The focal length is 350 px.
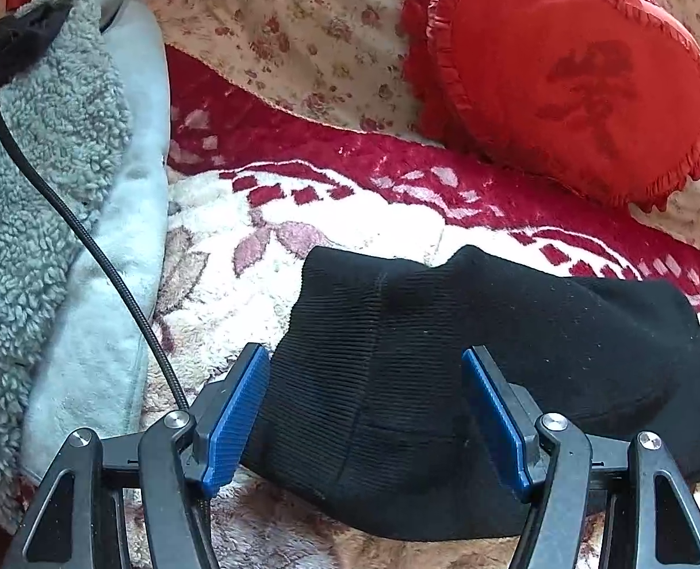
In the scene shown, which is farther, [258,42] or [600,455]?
[258,42]

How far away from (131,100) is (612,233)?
1.514 ft

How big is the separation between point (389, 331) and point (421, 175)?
0.595ft

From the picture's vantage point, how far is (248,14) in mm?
384

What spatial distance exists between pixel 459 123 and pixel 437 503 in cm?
35.7

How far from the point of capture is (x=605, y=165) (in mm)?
299

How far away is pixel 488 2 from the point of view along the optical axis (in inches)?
9.51

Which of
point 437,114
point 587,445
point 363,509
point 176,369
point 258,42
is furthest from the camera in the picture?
point 258,42

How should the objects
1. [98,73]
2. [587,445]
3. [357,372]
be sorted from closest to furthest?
[587,445], [357,372], [98,73]

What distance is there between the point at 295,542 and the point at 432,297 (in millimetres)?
131

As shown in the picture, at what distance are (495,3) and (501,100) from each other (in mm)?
104

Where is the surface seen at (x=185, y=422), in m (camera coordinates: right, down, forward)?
(-0.040, 0.034, 0.075)

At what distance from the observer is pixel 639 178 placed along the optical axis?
298 millimetres

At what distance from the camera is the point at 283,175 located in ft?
0.968

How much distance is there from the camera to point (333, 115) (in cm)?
42.3

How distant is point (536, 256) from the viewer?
23.8 centimetres

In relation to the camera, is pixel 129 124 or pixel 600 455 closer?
pixel 600 455

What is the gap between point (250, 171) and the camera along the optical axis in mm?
301

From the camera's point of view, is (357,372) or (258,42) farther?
(258,42)

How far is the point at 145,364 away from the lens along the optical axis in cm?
17.4

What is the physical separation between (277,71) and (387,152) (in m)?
0.233

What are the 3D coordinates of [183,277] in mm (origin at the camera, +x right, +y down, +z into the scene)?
(-111, -4, 218)

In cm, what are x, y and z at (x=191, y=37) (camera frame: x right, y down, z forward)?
(-22.0, -32.9, 35.9)
